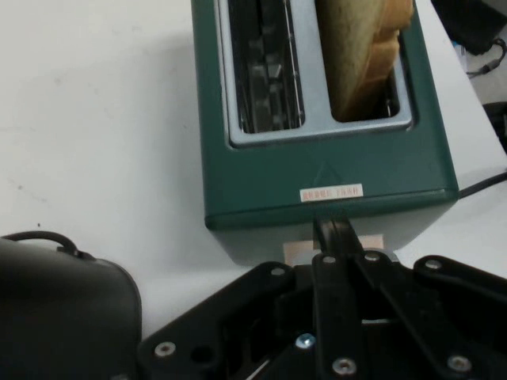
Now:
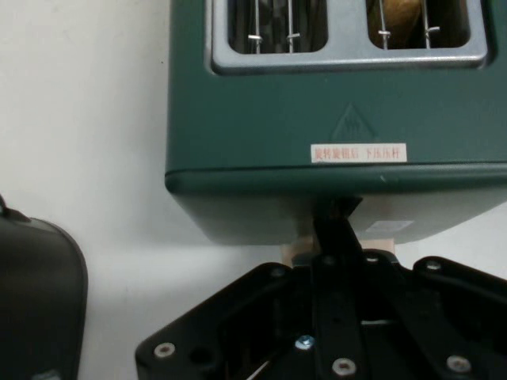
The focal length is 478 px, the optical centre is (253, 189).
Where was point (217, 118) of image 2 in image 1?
[236, 177]
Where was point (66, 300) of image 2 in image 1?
[128, 320]
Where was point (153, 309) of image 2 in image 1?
hidden
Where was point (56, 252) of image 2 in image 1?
[118, 283]
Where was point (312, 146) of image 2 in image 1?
[300, 190]
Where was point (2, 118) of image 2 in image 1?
[62, 181]
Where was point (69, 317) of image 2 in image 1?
[131, 334]
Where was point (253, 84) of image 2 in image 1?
[258, 153]
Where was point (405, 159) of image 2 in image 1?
[362, 194]
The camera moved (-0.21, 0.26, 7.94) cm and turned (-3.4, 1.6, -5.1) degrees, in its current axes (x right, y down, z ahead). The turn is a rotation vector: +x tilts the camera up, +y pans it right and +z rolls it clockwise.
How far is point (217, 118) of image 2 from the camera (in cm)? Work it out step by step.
Same point in image 1: (236, 177)
Lens distortion: small
Without the rotation = (236, 177) rotated by (3.4, -1.6, 5.1) degrees = (225, 146)
Disparity in y = 146 - 118 = 28 px
Pixels from centre = 146 - 189 = -43 px
Depth = (focal length * move down - pixels from centre * move ahead) / disparity = (478 * 0.26 - (-43) * 7.94) / 28 = (124.28 - (-341.42)) / 28 = 465.7 / 28 = 16.6 cm
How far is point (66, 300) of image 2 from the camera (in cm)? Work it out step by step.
Same point in image 1: (128, 320)
Lens distortion: small
Without the rotation = (128, 320) rotated by (3.4, -1.6, 5.1) degrees = (106, 279)
Disparity in x = 106 - 66 = 40 px
Pixels from centre = 106 - 253 = -147 px
Depth = (focal length * move right - pixels from centre * move ahead) / disparity = (478 * (-0.21) - (-147) * 7.94) / 40 = (-100.38 - (-1167.18)) / 40 = 1066.8 / 40 = 26.7 cm
